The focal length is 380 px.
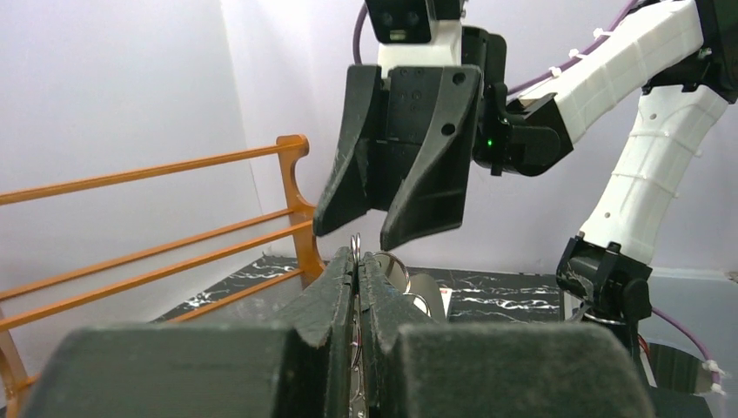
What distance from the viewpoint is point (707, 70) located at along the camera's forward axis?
0.37m

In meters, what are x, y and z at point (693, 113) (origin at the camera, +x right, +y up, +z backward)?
(0.342, 0.102, -0.384)

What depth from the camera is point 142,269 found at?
599mm

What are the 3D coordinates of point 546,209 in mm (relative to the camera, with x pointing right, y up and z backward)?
(355, 6, -723)

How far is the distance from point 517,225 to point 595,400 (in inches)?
30.77

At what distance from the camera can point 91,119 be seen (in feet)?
2.10

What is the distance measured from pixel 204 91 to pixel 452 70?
30.24 inches

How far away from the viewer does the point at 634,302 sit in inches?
16.11

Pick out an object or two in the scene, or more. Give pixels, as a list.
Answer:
- keyring (393,266)

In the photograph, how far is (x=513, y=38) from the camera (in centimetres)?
64.5

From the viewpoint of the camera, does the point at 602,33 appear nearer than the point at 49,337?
Yes

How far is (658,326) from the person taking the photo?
0.51m

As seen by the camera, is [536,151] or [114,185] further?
[114,185]

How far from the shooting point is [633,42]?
353mm

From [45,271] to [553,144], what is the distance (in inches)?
28.96

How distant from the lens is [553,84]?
14.09 inches

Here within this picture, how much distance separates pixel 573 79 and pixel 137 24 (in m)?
0.75

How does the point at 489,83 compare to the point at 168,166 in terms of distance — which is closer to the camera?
the point at 489,83
